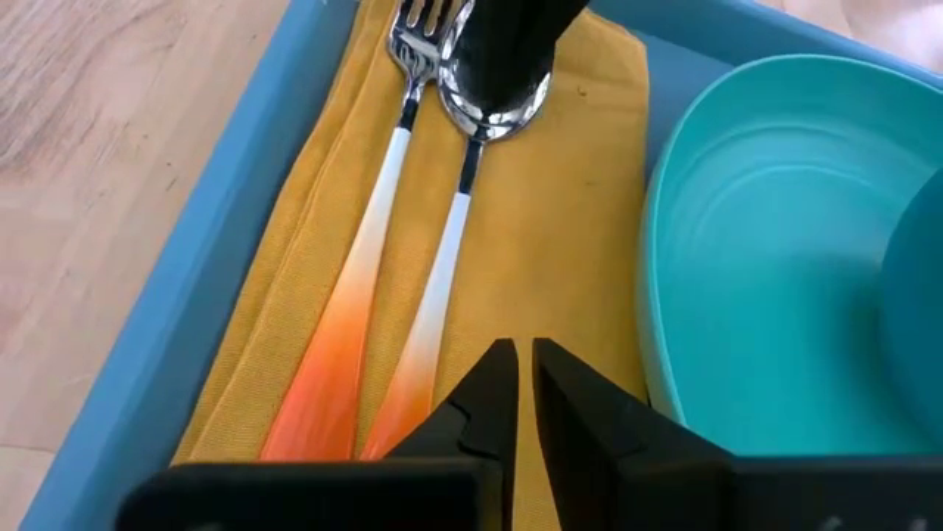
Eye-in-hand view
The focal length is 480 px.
Question: what sideways move puts the gripper in line with the napkin located at (545, 273)? In centimeters, please. Return JSON. Use signs: + is right.
Answer: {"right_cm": 1.2}

Question: what sideways move puts the gripper in line with the fork? In centimeters, please. Return JSON. Positive means right.
Answer: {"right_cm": -4.9}

Question: what sideways move puts the gripper in line with the spoon located at (489, 120)? In centimeters, please. Return JSON. Use signs: + is right.
Answer: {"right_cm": -0.5}

Question: what sideways move puts the gripper in line with the cream utensil handle located at (407, 403)? In centimeters, please. Return JSON. Count right as positive.
Answer: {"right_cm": -2.8}

Question: Up-down offset from the TCP line to the cream utensil handle located at (407, 403), per the wrist camera? In centimeters, please. Return JSON. Positive means up.
Answer: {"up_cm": -1.9}

Question: I want to know how far the cream utensil handle located at (407, 403) is from the camera. In centimeters, please. Return JSON.
Answer: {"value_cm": 12.3}

Question: What is the forward (approach-axis) distance from the jaw tips to the spoon located at (489, 120)? In centimeters, please. Return JSON.
Answer: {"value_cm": 7.5}

